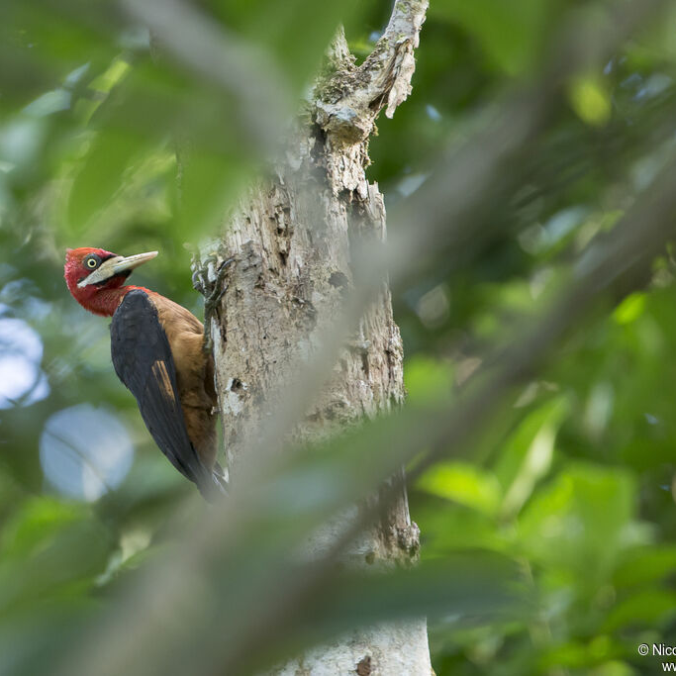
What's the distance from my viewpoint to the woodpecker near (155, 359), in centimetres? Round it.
131 centimetres.
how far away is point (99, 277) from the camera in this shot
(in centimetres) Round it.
150 centimetres.
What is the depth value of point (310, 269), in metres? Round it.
1.05 metres.
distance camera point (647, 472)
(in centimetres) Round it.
130 centimetres.
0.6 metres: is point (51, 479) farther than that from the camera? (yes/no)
Yes.
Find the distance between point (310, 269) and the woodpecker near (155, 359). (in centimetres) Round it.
31 centimetres.
